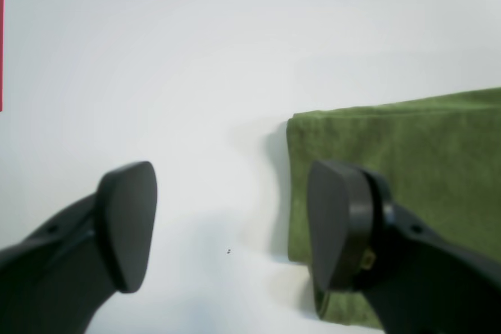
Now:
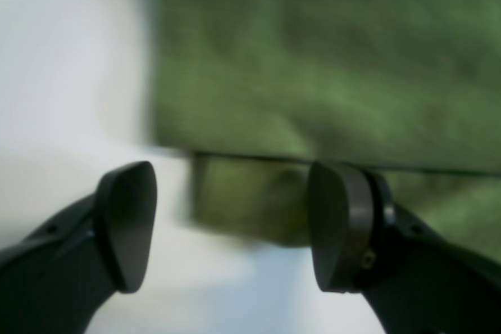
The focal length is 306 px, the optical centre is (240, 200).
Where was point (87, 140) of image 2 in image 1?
[194, 213]
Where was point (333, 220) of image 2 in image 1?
on the gripper
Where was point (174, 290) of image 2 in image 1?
[261, 322]
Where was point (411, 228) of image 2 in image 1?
on the gripper
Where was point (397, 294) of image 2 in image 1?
on the gripper
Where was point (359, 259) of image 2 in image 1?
on the gripper
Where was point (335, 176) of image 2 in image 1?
on the gripper
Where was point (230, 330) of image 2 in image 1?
out of view
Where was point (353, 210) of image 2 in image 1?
on the gripper
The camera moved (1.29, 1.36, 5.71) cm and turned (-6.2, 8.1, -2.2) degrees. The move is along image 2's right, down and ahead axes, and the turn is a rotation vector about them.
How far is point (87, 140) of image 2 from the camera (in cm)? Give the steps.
Same point in image 1: (194, 213)
Lens distortion: small
With the camera's turn undone = (194, 213) rotated by (6.2, -8.1, 2.2) degrees = (149, 177)
Parallax in x = 149 - 87 = 62 px
Pixels from centre = 149 - 240 = -91 px
Depth = (focal length * move right - pixels from centre * move ahead) / parallax = (306 * 1.29 - (-91) * 5.71) / 62 = (394.74 - (-519.61)) / 62 = 914.35 / 62 = 14.7 cm
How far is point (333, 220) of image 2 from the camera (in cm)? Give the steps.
Same point in image 1: it moves with the camera, so can't triangulate
Estimated depth ~ 8.6 cm
